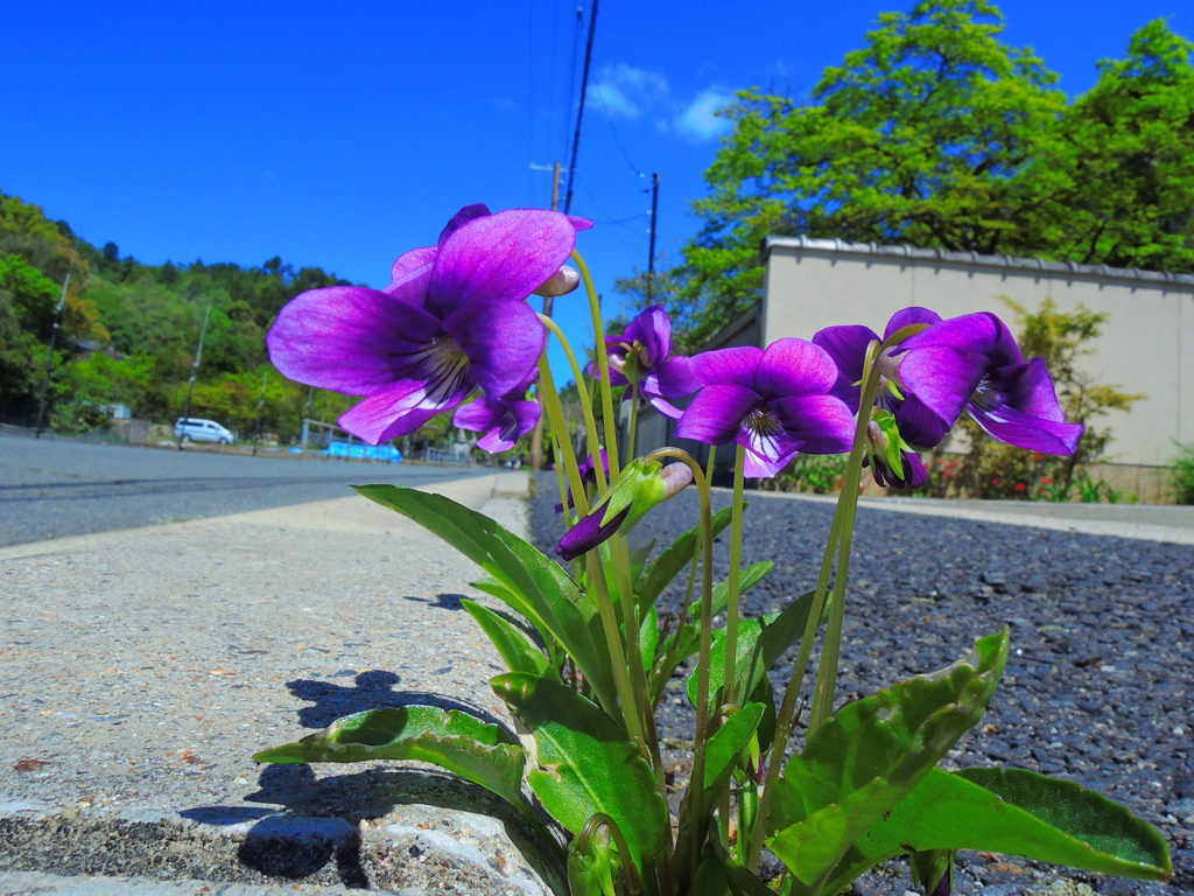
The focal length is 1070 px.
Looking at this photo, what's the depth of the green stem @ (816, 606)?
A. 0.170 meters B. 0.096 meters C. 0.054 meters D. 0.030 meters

A

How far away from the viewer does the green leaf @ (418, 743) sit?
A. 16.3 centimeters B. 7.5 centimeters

A

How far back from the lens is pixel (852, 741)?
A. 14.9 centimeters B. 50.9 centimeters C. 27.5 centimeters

A

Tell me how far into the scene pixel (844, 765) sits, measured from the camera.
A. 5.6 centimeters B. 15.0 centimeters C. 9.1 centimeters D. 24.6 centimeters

B

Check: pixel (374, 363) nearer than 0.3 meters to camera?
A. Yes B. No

A

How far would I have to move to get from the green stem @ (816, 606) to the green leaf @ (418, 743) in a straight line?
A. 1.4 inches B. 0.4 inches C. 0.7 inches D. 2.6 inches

D

